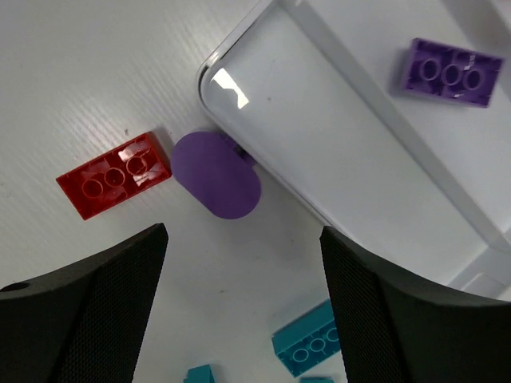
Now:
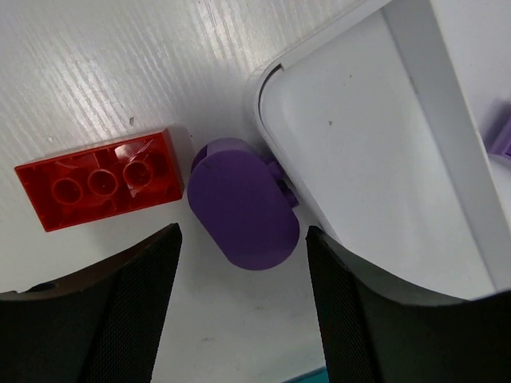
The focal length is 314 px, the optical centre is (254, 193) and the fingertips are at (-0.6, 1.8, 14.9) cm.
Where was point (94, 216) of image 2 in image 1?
[114, 202]
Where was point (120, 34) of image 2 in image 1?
[106, 74]
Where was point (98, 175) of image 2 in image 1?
[110, 172]
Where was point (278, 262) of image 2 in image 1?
[251, 209]
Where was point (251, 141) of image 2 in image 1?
[211, 126]
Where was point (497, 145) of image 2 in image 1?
[402, 83]
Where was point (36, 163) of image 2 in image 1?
[68, 173]
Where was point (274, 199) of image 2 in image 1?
[234, 162]
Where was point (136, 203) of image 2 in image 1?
[140, 186]
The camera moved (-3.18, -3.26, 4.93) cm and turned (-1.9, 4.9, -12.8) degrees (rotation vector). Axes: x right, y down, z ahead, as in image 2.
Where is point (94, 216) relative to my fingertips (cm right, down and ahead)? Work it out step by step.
Same point in image 1: (114, 202)
Lens distortion: small
Corrected for the turn = (114, 202) rotated by (1.9, -4.9, 12.8) degrees = (83, 156)
Parallax in y = 156 - 216 = -60 px
Pixels from centre = 156 - 193 = -37 px
Depth = (focal length * move down - pixels from centre * move ahead) / parallax = (314 * (-3.26) - (-37) * 4.93) / (-60) = (-1023.64 - (-182.41)) / (-60) = -841.23 / (-60) = 14.0 cm
Right of the camera = (x - centre x) * depth / focal length = (94 - 254) * 14.0 / 314 = -7.1 cm
Down from the camera = (y - centre y) * depth / focal length = (216 - 193) * 14.0 / 314 = 1.0 cm
From the fingertips = (right, down, depth) - fingertips = (-7.1, 1.0, 14.0) - (-0.6, 1.8, 14.9) = (-6.5, -0.8, -0.9) cm
Is that point where the fingertips would close? no
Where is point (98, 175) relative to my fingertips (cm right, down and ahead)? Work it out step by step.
Same point in image 1: (110, 172)
Lens distortion: small
Corrected for the turn = (110, 172) rotated by (1.9, -4.9, 12.8) degrees = (86, 124)
Parallax in y = 124 - 175 = -51 px
Pixels from centre = 124 - 193 = -69 px
Depth = (focal length * move down - pixels from centre * move ahead) / parallax = (314 * (-3.26) - (-69) * 4.93) / (-51) = (-1023.64 - (-340.17)) / (-51) = -683.47 / (-51) = 13.4 cm
Right of the camera = (x - centre x) * depth / focal length = (98 - 254) * 13.4 / 314 = -6.7 cm
Down from the camera = (y - centre y) * depth / focal length = (175 - 193) * 13.4 / 314 = -0.8 cm
From the fingertips = (right, down, depth) - fingertips = (-6.7, -0.8, 13.4) - (-0.6, 1.8, 14.9) = (-6.1, -2.6, -1.5) cm
Is that point where the fingertips would close? no
